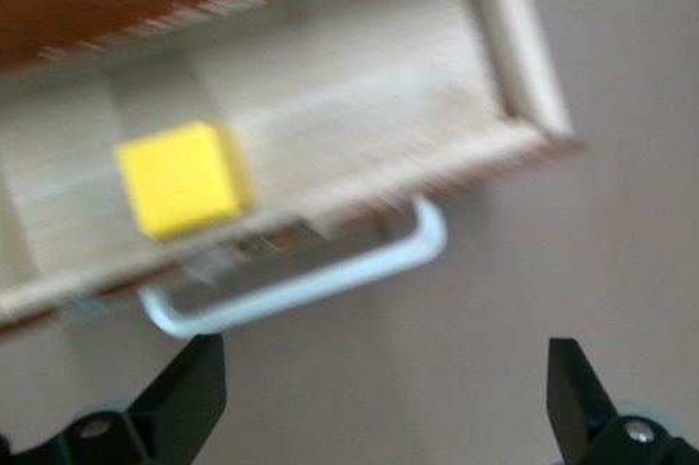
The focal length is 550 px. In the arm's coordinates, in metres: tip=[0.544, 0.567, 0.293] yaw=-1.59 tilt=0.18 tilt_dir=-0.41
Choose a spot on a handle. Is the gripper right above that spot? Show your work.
Handle: at (416, 249)
Where the gripper would land: (388, 267)
Gap right in the picture ≈ 0.016 m
Gap up in the picture ≈ 0.009 m
Picture right, in the arm's axes = (cos(yaw), sin(yaw)) = (cos(-1.59), sin(-1.59)) = (-0.019, -1.000)
Picture up, in the arm's axes = (-sin(yaw), cos(yaw)) = (1.000, -0.019)
Move = gap right × picture right + gap up × picture up = 0.016 × (-0.019, -1.000) + 0.009 × (1.000, -0.019) = (0.009, -0.016) m
New position = tip + move = (0.544, 0.567) + (0.009, -0.016) = (0.553, 0.551) m
Distance to move = √(0.009² + (-0.016)²) = 0.018 m
Lined up (within 0.02 m)? 0.018 < 0.02, so yes
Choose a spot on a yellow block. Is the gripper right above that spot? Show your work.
Yellow block: at (185, 177)
Where the gripper would land: (388, 267)
Gap right in the picture ≈ -0.102 m
Gap up in the picture ≈ 0.053 m
Picture right, in the arm's axes = (cos(yaw), sin(yaw)) = (cos(-1.59), sin(-1.59)) = (-0.019, -1.000)
Picture up, in the arm's axes = (-sin(yaw), cos(yaw)) = (1.000, -0.019)
Move = gap right × picture right + gap up × picture up = -0.102 × (-0.019, -1.000) + 0.053 × (1.000, -0.019) = (0.055, 0.101) m
New position = tip + move = (0.544, 0.567) + (0.055, 0.101) = (0.599, 0.668) m
Distance to move = √(0.055² + 0.101²) = 0.115 m
Lined up (within 0.02 m)? 0.115 ≥ 0.02, so no
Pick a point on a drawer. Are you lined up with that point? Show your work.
Drawer: at (372, 91)
Where the gripper would land: (388, 267)
Gap right in the picture ≈ -0.010 m
Gap up in the picture ≈ 0.106 m
Picture right, in the arm's axes = (cos(yaw), sin(yaw)) = (cos(-1.59), sin(-1.59)) = (-0.019, -1.000)
Picture up, in the arm's axes = (-sin(yaw), cos(yaw)) = (1.000, -0.019)
Move = gap right × picture right + gap up × picture up = -0.010 × (-0.019, -1.000) + 0.106 × (1.000, -0.019) = (0.106, 0.008) m
New position = tip + move = (0.544, 0.567) + (0.106, 0.008) = (0.650, 0.575) m
Distance to move = √(0.106² + 0.008²) = 0.106 m
Lined up (within 0.02 m)? 0.106 ≥ 0.02, so no
